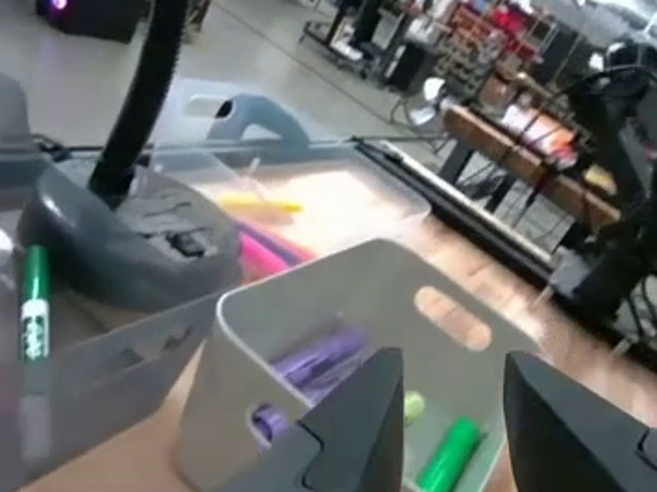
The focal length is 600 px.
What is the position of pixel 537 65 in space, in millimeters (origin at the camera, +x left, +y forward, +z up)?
(-1677, 4690, 1446)

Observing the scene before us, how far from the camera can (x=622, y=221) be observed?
2.199ft

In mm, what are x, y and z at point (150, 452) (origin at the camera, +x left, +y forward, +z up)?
(79, 277, -93)

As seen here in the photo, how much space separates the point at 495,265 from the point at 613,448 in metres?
0.675

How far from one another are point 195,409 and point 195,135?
12.06 inches

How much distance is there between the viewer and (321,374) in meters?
0.348

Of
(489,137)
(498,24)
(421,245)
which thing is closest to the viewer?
(421,245)

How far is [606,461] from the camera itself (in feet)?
0.205

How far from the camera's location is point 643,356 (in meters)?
0.666

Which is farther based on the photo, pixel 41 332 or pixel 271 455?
pixel 41 332

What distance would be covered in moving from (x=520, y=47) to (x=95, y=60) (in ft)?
10.284

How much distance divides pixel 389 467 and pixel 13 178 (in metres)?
0.343

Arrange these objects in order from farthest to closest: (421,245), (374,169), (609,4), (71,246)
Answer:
(609,4)
(374,169)
(421,245)
(71,246)

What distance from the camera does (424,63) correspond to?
514.6 centimetres

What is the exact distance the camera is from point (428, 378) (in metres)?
0.397

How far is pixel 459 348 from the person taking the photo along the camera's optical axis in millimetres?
388

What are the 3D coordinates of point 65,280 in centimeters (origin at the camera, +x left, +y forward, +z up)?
(14.0, 34.4, -1.9)

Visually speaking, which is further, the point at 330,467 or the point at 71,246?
the point at 71,246

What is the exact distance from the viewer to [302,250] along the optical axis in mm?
503

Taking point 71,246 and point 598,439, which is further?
point 71,246

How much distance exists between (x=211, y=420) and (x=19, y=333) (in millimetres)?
107

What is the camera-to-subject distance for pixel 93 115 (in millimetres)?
2759

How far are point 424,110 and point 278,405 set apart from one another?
5277 millimetres
